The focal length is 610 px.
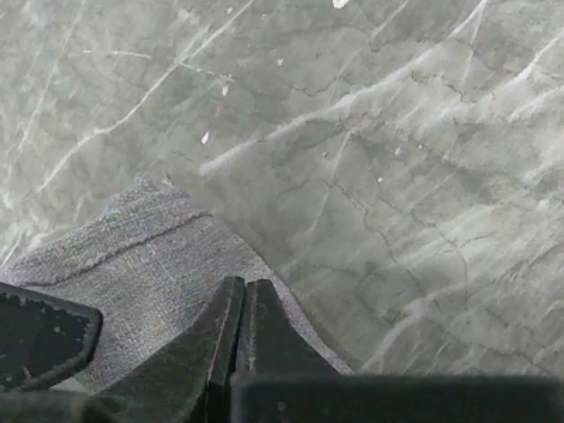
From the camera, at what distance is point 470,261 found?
0.128 meters

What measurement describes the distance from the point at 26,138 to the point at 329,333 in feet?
0.631

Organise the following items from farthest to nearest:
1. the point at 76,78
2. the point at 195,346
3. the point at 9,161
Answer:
the point at 9,161 > the point at 76,78 > the point at 195,346

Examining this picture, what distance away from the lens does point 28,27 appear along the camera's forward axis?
29.8cm

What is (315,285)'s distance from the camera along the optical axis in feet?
0.501

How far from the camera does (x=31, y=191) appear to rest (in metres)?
0.264

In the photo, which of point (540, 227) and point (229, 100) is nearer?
point (540, 227)

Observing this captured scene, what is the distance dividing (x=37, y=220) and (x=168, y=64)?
94 millimetres

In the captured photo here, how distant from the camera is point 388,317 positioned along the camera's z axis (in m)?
0.138

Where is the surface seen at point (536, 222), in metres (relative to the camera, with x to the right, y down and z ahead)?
(0.050, 0.002, 0.120)

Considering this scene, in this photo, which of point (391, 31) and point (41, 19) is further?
point (41, 19)

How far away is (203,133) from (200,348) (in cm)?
10.8

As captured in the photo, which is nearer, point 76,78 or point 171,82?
point 171,82

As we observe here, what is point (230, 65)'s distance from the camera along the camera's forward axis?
0.191m

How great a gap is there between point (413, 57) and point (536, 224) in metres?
0.051

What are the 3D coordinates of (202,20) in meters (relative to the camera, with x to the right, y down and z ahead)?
(-0.027, -0.064, 0.205)

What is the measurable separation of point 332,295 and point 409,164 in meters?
0.037

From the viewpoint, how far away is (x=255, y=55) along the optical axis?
7.24 inches

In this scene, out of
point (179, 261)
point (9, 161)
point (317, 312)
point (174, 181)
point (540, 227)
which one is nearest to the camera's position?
point (540, 227)

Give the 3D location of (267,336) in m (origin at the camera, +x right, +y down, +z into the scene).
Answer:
(-0.003, 0.021, 0.101)

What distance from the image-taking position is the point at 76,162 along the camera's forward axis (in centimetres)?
24.2

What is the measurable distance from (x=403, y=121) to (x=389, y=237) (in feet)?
0.091

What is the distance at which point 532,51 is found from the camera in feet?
0.418
